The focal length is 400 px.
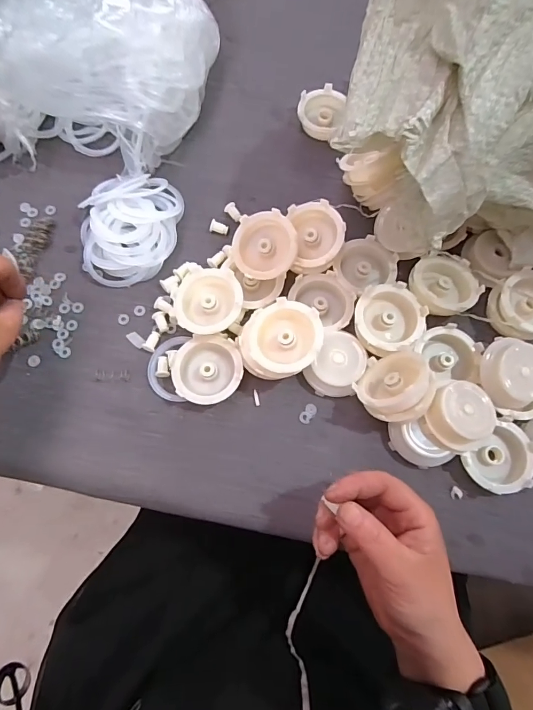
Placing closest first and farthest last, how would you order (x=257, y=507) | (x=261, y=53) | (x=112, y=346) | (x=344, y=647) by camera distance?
(x=257, y=507) < (x=112, y=346) < (x=344, y=647) < (x=261, y=53)

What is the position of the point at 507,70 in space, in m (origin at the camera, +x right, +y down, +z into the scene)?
(0.116, -0.137, 0.195)

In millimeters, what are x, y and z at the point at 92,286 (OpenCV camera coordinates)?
(-151, -59, 349)

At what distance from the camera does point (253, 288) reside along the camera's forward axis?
0.346m

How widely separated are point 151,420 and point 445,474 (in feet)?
0.757

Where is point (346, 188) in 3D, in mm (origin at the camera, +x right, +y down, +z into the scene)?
(75, -156, 378)

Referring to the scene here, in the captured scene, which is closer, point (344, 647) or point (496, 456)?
point (496, 456)

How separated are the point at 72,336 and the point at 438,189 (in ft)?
0.952

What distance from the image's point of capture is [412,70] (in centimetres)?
22.0

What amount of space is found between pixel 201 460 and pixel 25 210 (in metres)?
0.281

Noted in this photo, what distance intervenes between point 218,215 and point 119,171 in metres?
0.110

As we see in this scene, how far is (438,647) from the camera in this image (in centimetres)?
23.0

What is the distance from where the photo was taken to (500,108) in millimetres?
199

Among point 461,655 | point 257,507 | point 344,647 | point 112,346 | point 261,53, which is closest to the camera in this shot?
point 461,655

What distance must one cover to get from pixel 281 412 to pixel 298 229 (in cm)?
15.5

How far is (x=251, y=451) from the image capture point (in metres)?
0.311

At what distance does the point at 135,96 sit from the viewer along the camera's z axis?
348 mm

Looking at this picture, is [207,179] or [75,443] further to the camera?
[207,179]

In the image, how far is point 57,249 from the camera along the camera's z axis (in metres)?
0.362

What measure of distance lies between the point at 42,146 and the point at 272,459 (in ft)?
1.206

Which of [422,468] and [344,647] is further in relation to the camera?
[344,647]

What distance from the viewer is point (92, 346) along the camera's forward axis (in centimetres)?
33.3

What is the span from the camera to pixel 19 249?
356mm
